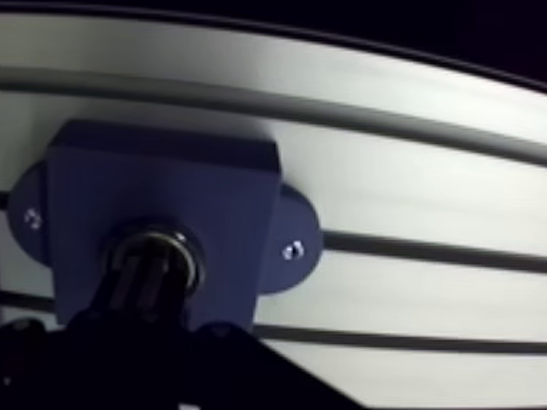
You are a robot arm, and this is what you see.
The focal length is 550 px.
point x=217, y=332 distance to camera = 0.13 metres
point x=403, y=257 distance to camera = 0.22 metres
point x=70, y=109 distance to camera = 0.18 metres
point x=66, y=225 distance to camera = 0.17 metres
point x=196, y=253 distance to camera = 0.17 metres
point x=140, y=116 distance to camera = 0.18 metres
